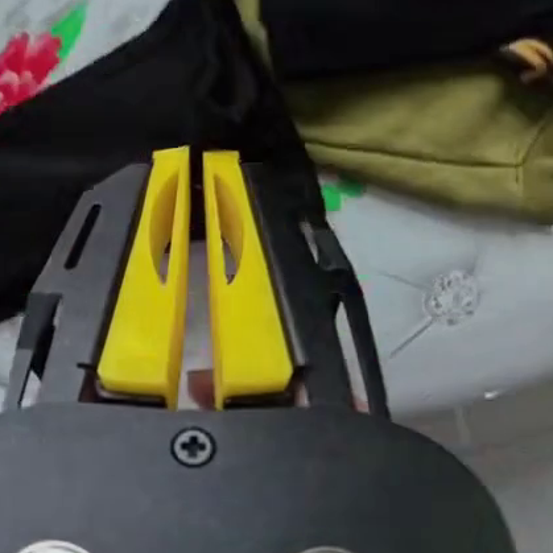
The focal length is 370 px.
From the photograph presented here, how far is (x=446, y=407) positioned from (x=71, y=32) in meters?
0.510

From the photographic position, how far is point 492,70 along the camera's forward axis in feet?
0.688

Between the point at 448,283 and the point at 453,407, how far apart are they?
89 mm

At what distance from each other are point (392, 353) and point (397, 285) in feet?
0.153

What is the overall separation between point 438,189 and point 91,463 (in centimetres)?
23.7

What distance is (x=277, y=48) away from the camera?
0.222m

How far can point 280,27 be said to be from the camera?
0.217m

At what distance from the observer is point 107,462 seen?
50 millimetres

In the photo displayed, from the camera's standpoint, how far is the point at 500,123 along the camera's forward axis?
215 millimetres

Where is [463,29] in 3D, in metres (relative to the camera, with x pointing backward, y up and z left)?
(-0.197, 0.147, -0.135)

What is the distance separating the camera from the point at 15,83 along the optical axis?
34.2 centimetres

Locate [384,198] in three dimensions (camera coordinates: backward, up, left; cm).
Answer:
(-25.0, 4.9, -7.5)

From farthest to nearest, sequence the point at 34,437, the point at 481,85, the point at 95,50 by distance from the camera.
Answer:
the point at 95,50
the point at 481,85
the point at 34,437

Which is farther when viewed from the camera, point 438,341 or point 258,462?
point 438,341

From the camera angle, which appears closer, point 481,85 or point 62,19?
point 481,85

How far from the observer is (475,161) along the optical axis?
0.220m

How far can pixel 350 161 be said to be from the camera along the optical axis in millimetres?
244

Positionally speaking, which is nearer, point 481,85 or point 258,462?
point 258,462

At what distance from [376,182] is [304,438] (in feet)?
0.719

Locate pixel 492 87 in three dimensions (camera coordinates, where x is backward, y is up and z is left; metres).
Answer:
(-0.213, 0.112, -0.155)

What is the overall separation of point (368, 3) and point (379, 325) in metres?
0.221

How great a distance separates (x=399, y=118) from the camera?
233 millimetres

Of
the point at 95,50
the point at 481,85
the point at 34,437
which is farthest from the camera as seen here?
the point at 95,50
